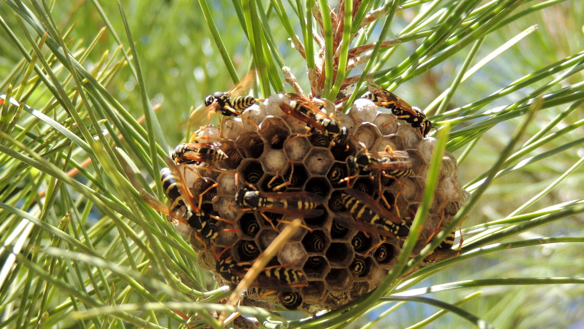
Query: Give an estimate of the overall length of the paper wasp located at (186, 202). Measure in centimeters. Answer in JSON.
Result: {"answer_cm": 1.8}
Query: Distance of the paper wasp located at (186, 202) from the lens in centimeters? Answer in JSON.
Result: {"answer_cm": 15.5}
